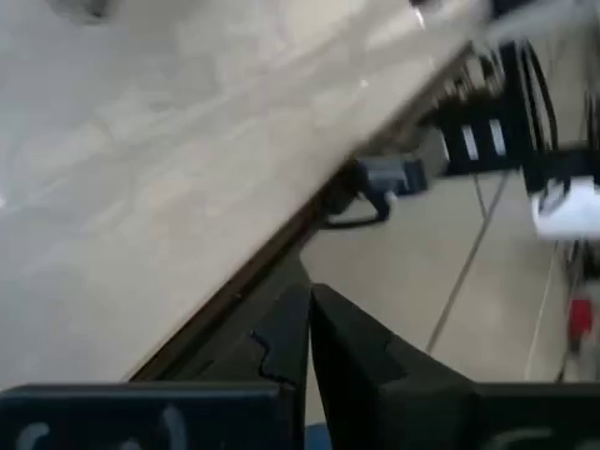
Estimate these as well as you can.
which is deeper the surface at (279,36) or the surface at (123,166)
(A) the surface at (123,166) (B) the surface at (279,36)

(B) the surface at (279,36)

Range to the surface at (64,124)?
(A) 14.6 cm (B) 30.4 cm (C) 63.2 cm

(A) 14.6 cm

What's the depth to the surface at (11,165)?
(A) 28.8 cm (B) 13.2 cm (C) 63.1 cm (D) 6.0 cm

(B) 13.2 cm

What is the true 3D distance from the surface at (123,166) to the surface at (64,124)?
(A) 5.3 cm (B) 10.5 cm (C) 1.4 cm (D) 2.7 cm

(D) 2.7 cm

